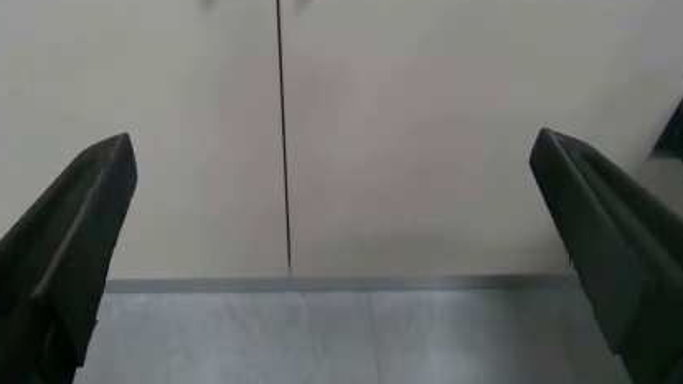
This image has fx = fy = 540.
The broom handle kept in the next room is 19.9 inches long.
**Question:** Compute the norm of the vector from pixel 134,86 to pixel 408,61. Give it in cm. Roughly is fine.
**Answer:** Roughly 27 cm in a straight line.

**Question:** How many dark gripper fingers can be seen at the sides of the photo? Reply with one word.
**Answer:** Two

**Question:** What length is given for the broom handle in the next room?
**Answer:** The broom handle is given as 19.9 inches long.

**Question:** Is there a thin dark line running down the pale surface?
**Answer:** Yes, there is.

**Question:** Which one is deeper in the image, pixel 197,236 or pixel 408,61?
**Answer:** The farther one is pixel 197,236.

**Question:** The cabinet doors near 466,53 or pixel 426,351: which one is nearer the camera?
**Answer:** The cabinet doors near 466,53 is closest.

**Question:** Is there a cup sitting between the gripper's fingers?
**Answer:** No, there isn't.

